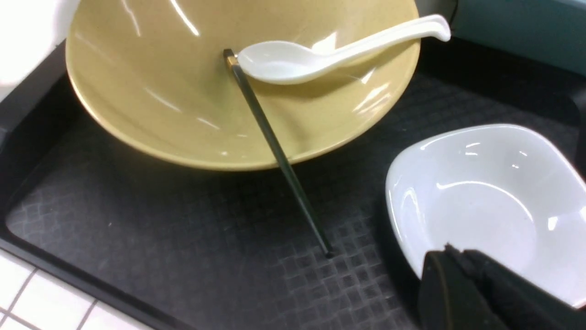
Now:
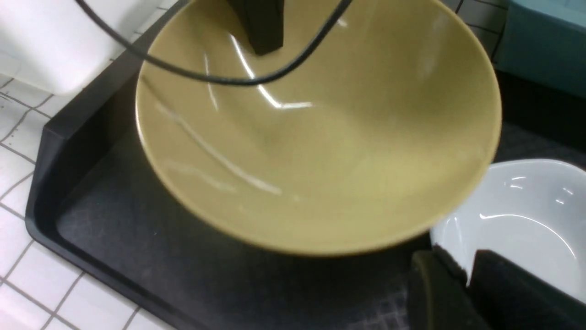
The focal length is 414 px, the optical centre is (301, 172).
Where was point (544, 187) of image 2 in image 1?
[500, 153]
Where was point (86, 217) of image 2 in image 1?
[37, 211]
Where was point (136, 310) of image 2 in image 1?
[94, 302]
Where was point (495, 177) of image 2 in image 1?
[449, 145]
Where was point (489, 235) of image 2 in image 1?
[448, 204]
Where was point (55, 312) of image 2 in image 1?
[8, 311]
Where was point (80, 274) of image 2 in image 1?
[33, 270]
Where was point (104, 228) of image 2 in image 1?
[56, 221]
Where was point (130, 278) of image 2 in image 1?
[86, 271]
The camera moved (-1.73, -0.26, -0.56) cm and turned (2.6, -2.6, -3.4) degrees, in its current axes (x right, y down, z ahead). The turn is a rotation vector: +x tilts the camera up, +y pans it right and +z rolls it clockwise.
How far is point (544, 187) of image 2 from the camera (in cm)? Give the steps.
In image 1: (500, 153)
Lens distortion: small
Without the rotation = (500, 153) rotated by (-2.6, 2.6, 3.4) degrees = (524, 184)
Disparity in x = 524 − 544 = -20 px
Pixels from centre = 524 − 301 = 223 px
Depth = (focal length × move right − pixels from centre × move ahead) / disparity = (414 × (-1.73) − 223 × (-0.56)) / (-20) = (-716.22 − (-124.88)) / (-20) = -591.34 / (-20) = 29.6 cm
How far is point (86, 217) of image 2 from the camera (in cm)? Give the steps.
In image 1: (37, 211)
Lens distortion: small
Without the rotation = (37, 211) rotated by (-2.6, 2.6, 3.4) degrees = (59, 214)
Disparity in x = 59 − 86 = -27 px
Pixels from centre = 59 − 301 = -242 px
Depth = (focal length × move right − pixels from centre × move ahead) / disparity = (414 × (-1.73) − (-242) × (-0.56)) / (-27) = (-716.22 − 135.52) / (-27) = -851.74 / (-27) = 31.5 cm
